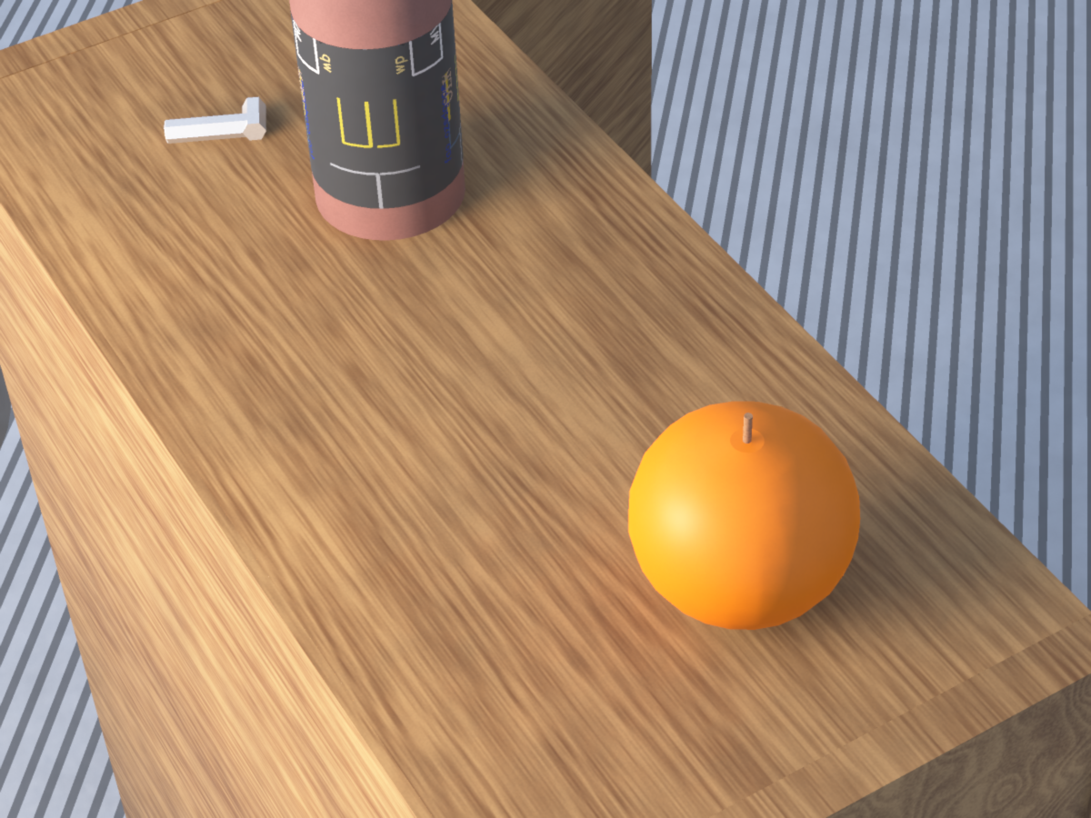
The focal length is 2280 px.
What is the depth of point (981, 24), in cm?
212.8
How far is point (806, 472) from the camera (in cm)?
65.7
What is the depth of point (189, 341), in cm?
79.1
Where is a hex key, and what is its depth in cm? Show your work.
Pixel: (220, 124)
Endpoints: (165, 122), (266, 118)
Apparent size = √((266 - 165)² + (122 - 118)²) = 101 px
Physical size ≈ 3.8 cm
Depth = focal length · physical size / apparent size = 2280 · 3.8 / 101 = 85.8 cm
